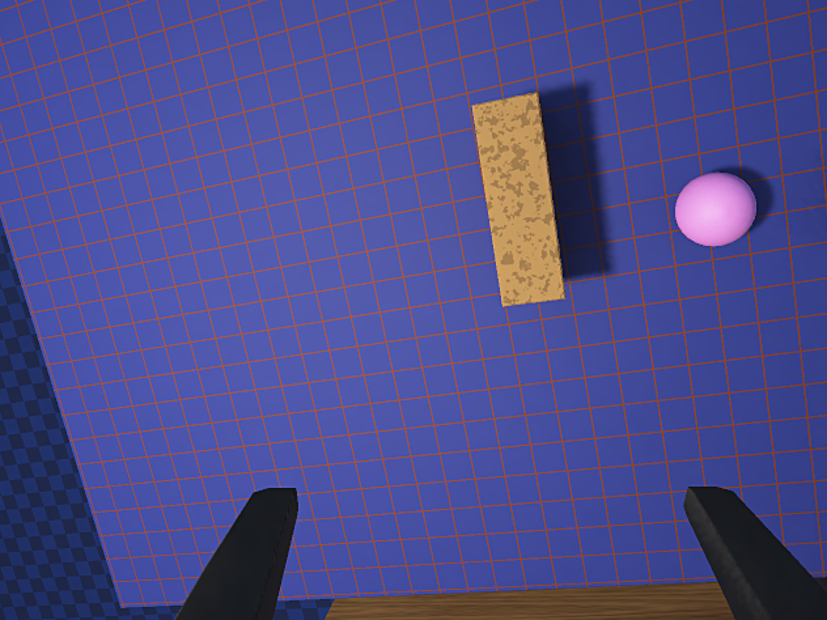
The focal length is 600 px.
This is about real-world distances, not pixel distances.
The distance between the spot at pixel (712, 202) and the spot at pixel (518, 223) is 10.0 cm.
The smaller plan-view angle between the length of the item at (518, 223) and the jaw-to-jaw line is 80 degrees.
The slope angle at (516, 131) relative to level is 0 degrees.
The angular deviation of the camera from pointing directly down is 18 degrees.
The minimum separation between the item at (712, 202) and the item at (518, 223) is 6.4 cm.
